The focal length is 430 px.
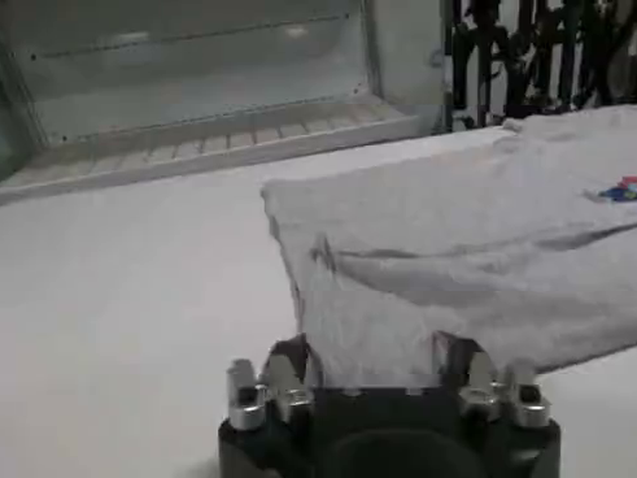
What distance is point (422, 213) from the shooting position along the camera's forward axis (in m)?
0.373

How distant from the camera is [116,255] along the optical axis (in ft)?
1.266

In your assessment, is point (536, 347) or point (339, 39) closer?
point (536, 347)

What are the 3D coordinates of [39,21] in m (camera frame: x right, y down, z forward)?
(-0.666, -0.521, 1.077)

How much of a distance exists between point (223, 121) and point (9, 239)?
0.778 metres

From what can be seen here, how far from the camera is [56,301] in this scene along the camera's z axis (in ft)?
1.083

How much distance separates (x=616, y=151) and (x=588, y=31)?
96.1 cm

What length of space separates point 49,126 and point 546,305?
4.247ft

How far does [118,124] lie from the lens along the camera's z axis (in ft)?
3.934

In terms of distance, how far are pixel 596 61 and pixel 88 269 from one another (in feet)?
4.763

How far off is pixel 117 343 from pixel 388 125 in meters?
0.770

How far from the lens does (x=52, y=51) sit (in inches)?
43.51

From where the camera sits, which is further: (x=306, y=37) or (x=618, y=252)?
(x=306, y=37)

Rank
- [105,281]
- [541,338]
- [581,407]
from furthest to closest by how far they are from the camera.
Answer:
[105,281] → [541,338] → [581,407]

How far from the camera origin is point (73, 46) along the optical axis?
3.636 ft

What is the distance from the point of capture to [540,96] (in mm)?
1103

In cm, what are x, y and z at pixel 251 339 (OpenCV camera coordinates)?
(-4.0, 6.0, 25.8)

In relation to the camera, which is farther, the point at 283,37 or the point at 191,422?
the point at 283,37

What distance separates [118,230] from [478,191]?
35.3 centimetres

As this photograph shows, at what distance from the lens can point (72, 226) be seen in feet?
1.518

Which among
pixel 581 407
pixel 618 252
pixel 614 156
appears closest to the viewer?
pixel 581 407

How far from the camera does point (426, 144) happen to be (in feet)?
1.803

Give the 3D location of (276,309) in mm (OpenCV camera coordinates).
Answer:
(-27, 46, 281)
